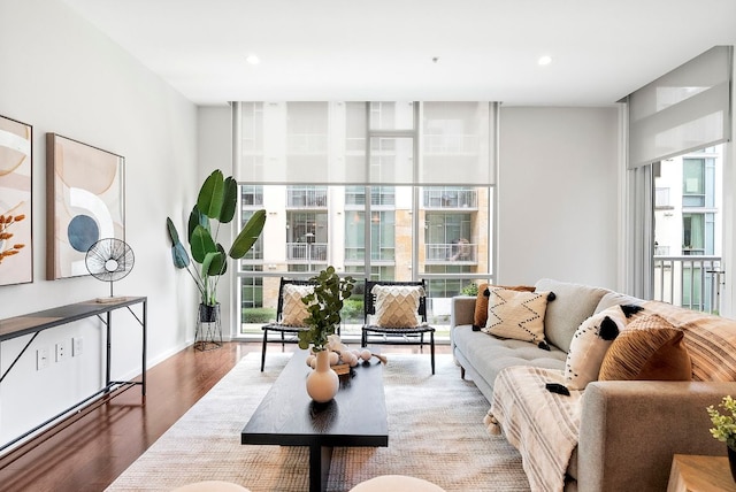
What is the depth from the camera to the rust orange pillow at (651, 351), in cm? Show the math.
Edge pixels: (600, 365), (692, 365)
True size parallel to the image plane ≈ 34.2 cm
Size in pixels = 692 - 600 = 92 px
Focal length ≈ 450 px
Depth = focal length · true size / size in pixels = 450 · 34.2 / 92 = 167.3 cm
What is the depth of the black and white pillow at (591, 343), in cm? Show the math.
Edge pixels: (615, 305), (571, 390)
True size parallel to the image plane ≈ 44.6 cm
Size in pixels = √((615 - 571)² + (390 - 305)²) = 96 px
Depth = focal length · true size / size in pixels = 450 · 44.6 / 96 = 209.1 cm
